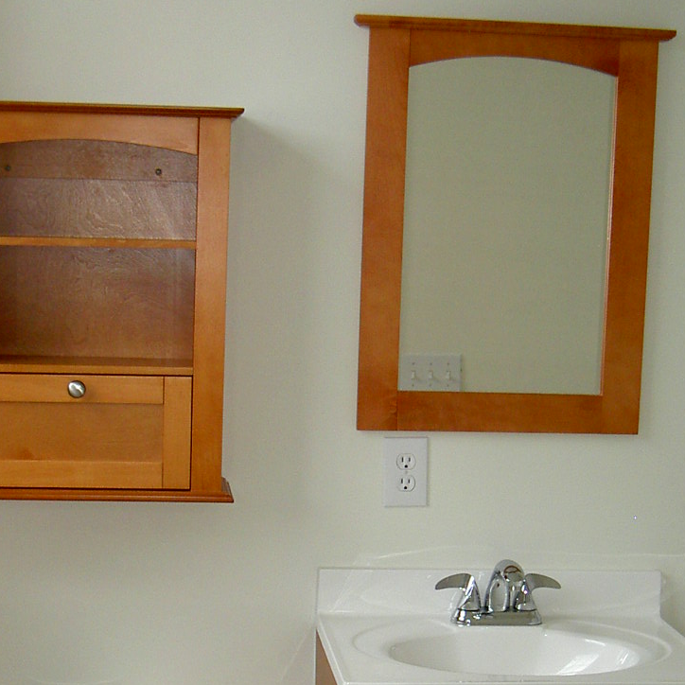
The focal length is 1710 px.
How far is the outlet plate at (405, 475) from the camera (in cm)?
306.8
